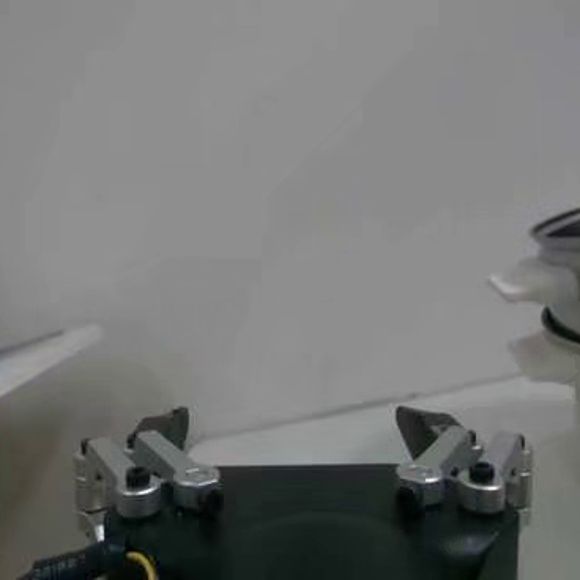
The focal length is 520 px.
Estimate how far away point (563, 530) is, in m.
0.389
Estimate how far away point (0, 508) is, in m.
0.867
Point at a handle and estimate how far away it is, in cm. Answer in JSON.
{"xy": [539, 282], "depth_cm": 35.6}
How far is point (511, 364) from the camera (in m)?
0.691
